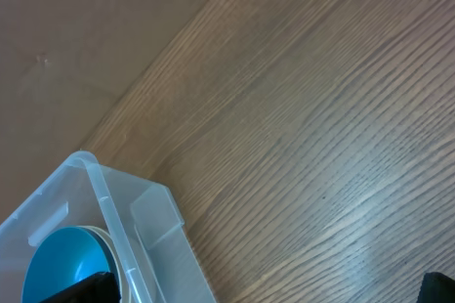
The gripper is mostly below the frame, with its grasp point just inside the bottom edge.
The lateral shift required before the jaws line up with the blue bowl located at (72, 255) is 26.5 cm to the left.
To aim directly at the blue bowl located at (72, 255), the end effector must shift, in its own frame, down.
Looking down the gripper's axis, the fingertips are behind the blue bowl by 27.4 cm.
